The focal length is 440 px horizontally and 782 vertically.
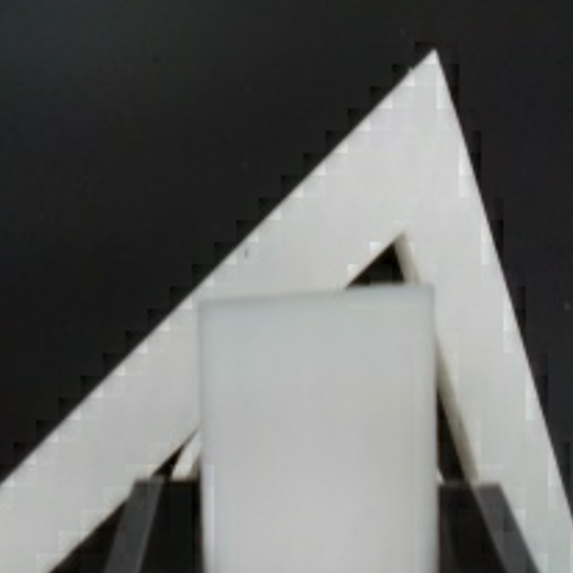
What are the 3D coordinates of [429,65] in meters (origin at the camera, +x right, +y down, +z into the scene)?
(0.038, -0.033, 0.118)

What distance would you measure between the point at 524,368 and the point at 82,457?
12.7cm

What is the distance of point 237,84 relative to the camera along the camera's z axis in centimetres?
14.8

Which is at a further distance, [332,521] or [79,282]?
[79,282]

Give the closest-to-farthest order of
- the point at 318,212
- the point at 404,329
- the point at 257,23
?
the point at 404,329 < the point at 318,212 < the point at 257,23

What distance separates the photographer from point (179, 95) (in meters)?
0.149

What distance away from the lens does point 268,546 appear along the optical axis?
75 millimetres

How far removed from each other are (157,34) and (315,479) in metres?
0.109

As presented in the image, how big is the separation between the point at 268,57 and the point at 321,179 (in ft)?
0.132

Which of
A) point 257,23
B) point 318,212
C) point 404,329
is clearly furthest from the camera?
point 257,23

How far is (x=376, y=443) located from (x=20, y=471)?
0.363 ft

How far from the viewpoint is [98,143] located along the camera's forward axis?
15.1cm

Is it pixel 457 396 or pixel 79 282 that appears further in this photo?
pixel 79 282

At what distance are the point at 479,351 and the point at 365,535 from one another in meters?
0.064

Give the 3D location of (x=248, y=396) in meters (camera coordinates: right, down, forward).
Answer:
(-0.006, 0.011, 0.075)

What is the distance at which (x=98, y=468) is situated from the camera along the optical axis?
0.129 metres

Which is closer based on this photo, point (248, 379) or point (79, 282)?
point (248, 379)

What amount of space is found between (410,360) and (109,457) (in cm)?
9.3

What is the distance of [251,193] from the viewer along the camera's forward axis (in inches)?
5.92

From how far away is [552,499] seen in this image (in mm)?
125

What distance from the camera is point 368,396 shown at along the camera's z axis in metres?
0.075

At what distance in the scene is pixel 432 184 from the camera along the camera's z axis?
0.393ft

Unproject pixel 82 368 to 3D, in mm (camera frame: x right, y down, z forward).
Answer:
(-73, 17, 158)
